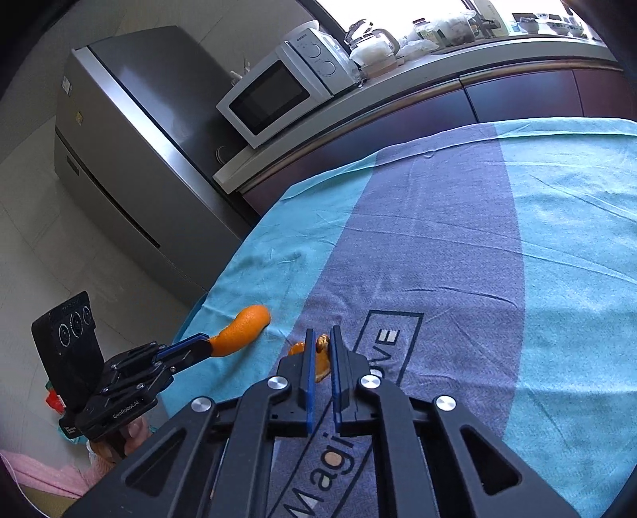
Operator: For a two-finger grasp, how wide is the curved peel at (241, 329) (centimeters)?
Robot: About 2.5 cm across.
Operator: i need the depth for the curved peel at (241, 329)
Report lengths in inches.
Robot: About 7.8 in.
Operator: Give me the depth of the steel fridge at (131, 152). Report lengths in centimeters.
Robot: The steel fridge at (131, 152) sits about 55.7 cm away.
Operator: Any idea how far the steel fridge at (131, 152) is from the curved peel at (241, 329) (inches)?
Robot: Somewhere around 32.0 in.
